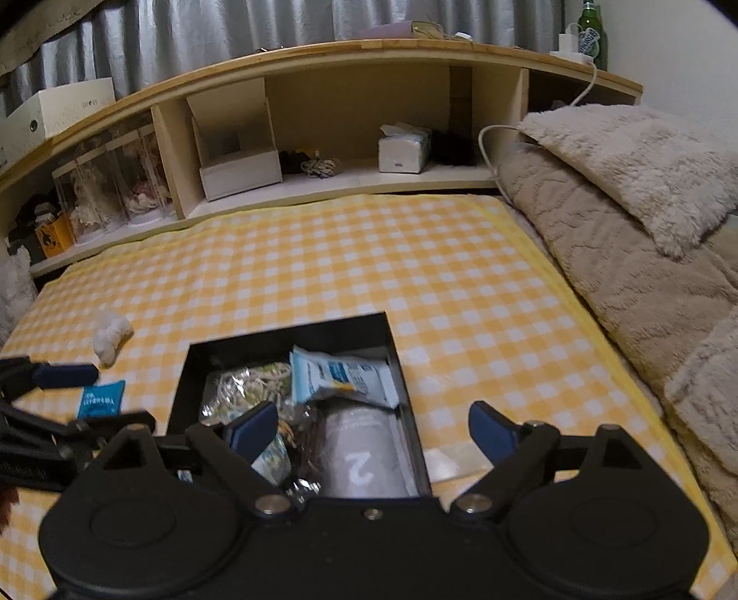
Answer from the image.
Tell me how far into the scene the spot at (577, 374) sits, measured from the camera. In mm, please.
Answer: The camera is 326 millimetres from the spot at (577, 374).
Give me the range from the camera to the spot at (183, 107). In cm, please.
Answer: It's 52.8 centimetres away.
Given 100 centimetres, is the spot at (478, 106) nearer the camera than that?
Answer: Yes.
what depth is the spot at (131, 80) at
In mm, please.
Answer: Roughly 585 millimetres from the viewpoint.
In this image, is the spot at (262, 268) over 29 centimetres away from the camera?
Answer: Yes.
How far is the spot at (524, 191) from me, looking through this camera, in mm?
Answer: Roughly 527 millimetres from the viewpoint.
